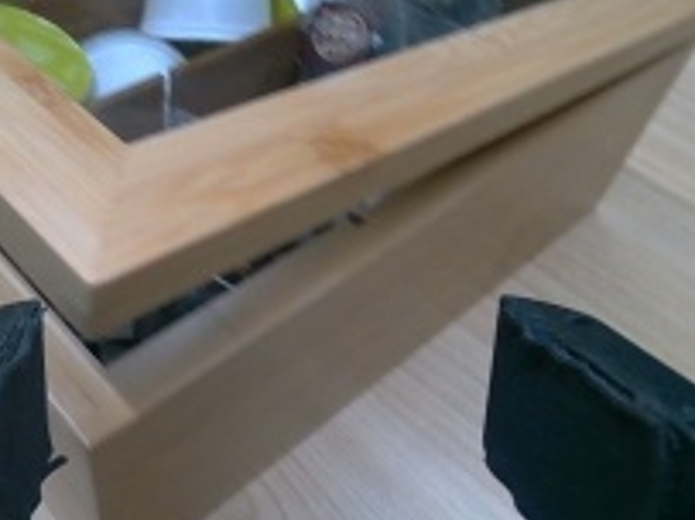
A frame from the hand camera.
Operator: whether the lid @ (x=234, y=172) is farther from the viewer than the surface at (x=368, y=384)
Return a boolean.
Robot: False
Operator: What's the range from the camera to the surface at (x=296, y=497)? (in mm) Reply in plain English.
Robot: The surface at (x=296, y=497) appears at a camera distance of 202 millimetres.
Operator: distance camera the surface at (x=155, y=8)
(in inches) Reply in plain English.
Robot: The surface at (x=155, y=8) appears at a camera distance of 9.6 inches.
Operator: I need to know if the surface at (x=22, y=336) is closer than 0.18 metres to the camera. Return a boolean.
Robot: True
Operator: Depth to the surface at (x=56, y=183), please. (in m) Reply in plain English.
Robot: The distance from the camera to the surface at (x=56, y=183) is 0.126 metres.
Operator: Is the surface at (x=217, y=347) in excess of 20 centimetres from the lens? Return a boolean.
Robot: False
